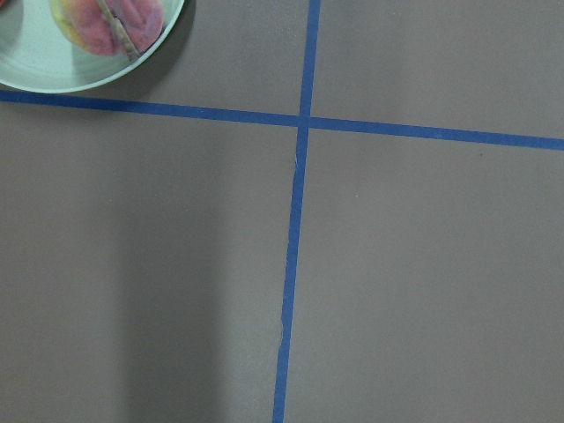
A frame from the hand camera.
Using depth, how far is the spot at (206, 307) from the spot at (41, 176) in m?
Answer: 0.191 m
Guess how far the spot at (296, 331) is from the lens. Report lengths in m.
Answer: 0.381 m
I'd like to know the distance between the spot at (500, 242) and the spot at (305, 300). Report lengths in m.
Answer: 0.192 m
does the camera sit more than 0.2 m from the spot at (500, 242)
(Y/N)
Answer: Y
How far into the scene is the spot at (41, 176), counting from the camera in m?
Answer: 0.368 m
